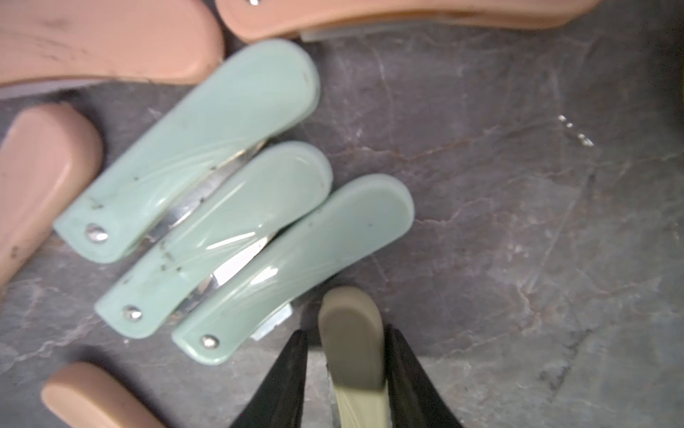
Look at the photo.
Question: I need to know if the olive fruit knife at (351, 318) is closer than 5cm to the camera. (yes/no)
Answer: no

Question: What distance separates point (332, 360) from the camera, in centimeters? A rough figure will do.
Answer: 8cm

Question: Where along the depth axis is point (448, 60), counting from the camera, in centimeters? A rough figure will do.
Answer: 7cm

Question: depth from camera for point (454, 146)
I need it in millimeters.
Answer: 77mm

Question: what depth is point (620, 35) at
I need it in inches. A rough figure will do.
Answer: 3in

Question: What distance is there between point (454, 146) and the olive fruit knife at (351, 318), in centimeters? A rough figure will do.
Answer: 6cm

